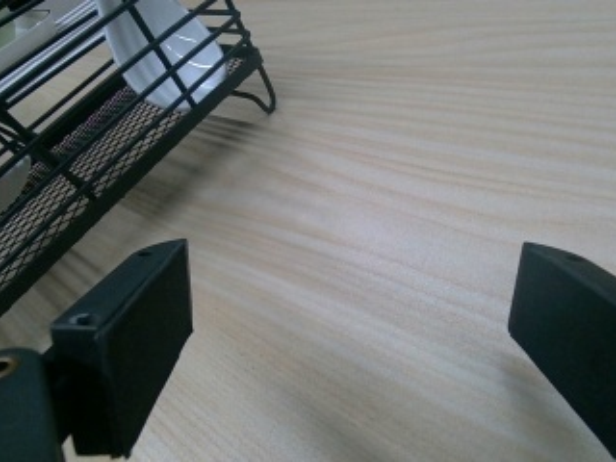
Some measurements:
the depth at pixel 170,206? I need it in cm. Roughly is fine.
about 19 centimetres
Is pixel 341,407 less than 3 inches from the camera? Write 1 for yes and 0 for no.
0
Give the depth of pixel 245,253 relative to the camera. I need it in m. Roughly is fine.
about 0.16 metres
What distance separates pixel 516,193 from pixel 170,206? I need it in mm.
about 141 millimetres
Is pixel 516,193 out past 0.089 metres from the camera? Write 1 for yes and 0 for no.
1
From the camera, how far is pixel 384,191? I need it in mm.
about 154 millimetres
